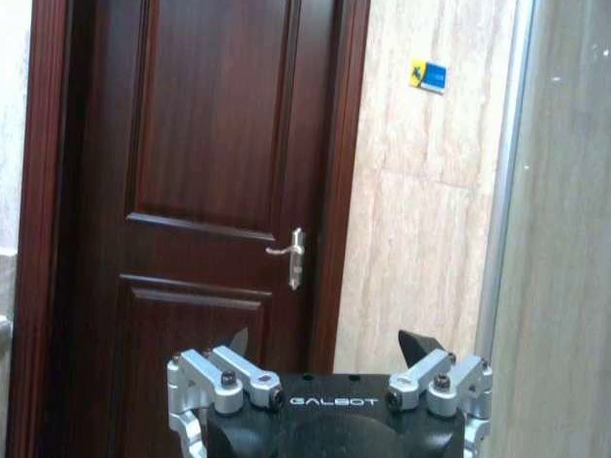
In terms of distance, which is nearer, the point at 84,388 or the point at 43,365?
the point at 43,365

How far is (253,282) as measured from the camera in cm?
98.5

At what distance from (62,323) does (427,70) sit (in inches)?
46.28

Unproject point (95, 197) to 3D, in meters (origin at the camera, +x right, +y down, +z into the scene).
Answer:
(-0.585, -0.067, 0.889)

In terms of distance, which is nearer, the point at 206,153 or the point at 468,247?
the point at 206,153

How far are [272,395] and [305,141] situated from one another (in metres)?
0.917

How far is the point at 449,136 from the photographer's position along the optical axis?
101.0 centimetres

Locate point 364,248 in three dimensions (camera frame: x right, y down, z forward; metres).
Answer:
(0.180, 0.042, 0.958)

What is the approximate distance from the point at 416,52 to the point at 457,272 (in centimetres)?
53.9

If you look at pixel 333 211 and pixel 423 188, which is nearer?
pixel 333 211

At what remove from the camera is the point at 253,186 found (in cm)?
98.1

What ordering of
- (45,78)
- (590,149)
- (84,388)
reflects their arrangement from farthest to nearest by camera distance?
(590,149) > (84,388) > (45,78)

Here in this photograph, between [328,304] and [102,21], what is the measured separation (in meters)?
0.862

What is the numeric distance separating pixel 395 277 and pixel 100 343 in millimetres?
872

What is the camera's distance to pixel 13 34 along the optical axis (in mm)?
761

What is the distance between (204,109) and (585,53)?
119.4 cm

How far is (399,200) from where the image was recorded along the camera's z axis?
0.977m

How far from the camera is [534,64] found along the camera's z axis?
990 millimetres

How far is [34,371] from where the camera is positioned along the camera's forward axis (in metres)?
0.777

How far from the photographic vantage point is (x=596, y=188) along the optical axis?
0.977m

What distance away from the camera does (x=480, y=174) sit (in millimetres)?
1037

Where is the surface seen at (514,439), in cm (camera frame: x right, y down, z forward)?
(63.6, 48.1, 95.2)

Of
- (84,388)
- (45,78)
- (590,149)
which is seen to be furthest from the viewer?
(590,149)
